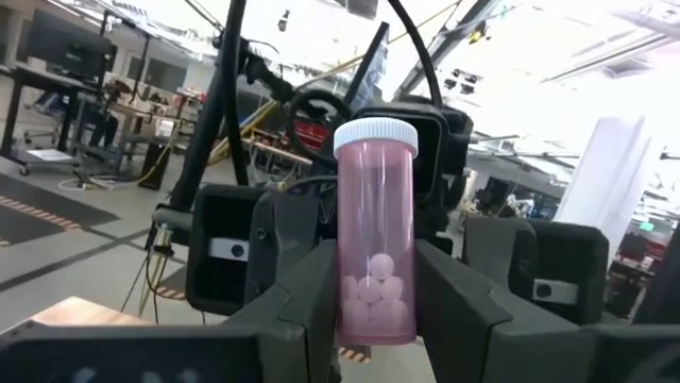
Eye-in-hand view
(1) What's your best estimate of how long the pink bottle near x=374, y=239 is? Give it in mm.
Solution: About 61 mm
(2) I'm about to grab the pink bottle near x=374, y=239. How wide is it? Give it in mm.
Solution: About 21 mm
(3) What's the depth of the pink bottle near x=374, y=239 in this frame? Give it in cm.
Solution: About 9.3 cm
